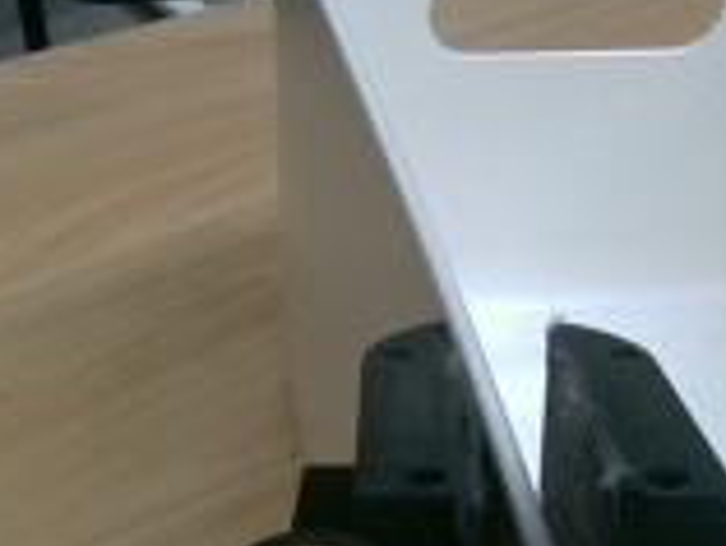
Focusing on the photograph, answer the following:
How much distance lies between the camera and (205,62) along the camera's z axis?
1.516 ft

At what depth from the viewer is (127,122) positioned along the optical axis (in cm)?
41.8

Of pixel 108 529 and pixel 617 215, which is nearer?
pixel 108 529

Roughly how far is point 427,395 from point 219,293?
0.816ft

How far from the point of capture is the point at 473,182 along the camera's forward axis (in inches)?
11.40

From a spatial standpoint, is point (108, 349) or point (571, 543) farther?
point (108, 349)

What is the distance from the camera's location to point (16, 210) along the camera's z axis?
367mm

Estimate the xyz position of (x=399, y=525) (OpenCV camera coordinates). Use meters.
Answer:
(0.003, 0.019, 0.076)

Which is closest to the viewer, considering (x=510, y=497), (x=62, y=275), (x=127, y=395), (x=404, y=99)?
(x=510, y=497)

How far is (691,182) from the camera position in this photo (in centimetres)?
29.8

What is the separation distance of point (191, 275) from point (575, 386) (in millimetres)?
265

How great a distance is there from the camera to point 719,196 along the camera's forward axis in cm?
29.9

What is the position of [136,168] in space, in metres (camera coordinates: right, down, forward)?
(-0.086, -0.038, 0.392)

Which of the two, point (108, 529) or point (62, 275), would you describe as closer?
point (108, 529)

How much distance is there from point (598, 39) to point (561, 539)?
449mm

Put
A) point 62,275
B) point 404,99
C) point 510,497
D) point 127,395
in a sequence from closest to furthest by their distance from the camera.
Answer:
point 510,497, point 404,99, point 127,395, point 62,275

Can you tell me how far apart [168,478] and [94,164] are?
163 millimetres

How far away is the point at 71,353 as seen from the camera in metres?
0.309

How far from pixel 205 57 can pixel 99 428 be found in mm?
227

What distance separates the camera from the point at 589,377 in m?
0.089

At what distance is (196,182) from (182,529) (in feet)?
0.538

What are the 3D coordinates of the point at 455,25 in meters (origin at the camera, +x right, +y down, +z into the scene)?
(0.046, -0.120, 0.510)

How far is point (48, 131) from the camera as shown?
411 mm
